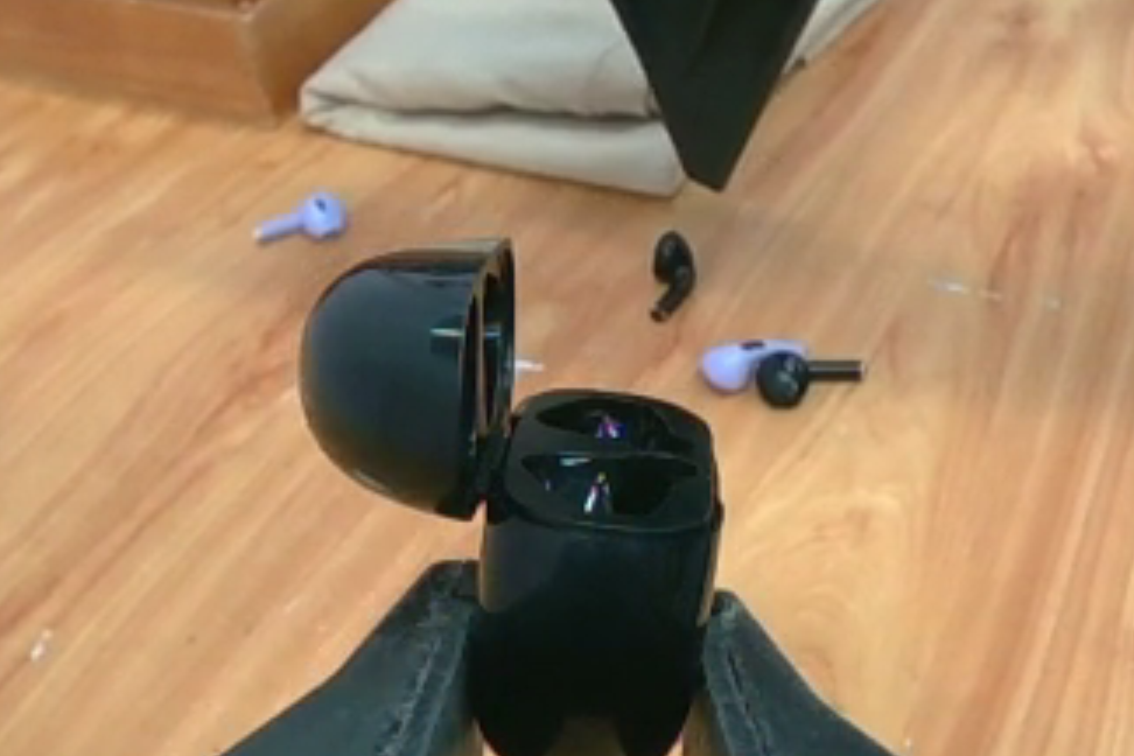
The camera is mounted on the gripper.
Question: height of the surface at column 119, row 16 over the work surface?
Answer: Its height is 4.0 centimetres.

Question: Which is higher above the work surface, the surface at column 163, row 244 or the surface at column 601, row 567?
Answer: It's the surface at column 601, row 567.

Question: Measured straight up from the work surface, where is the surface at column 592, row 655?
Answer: Its height is 17.6 centimetres.

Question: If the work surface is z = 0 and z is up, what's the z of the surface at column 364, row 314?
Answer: Its height is 19.8 centimetres.

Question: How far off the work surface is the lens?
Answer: It's 26.6 centimetres up.

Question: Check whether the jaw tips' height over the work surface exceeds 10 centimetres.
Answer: yes

